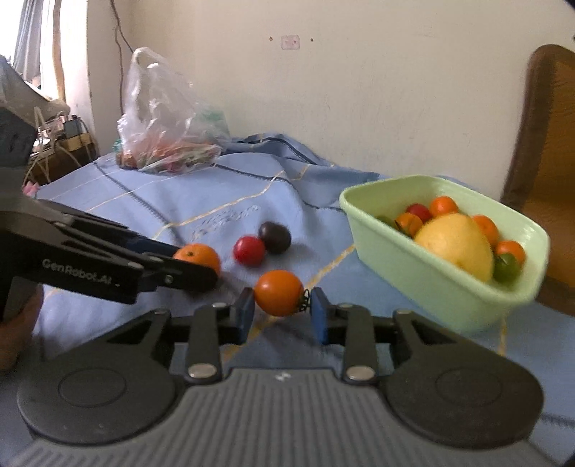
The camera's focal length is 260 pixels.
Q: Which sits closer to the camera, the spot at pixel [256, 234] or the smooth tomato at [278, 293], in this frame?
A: The smooth tomato at [278, 293]
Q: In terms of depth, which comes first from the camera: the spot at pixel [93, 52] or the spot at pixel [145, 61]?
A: The spot at pixel [145, 61]
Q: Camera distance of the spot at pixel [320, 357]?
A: 14.3 cm
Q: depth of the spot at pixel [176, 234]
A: 25.2 cm
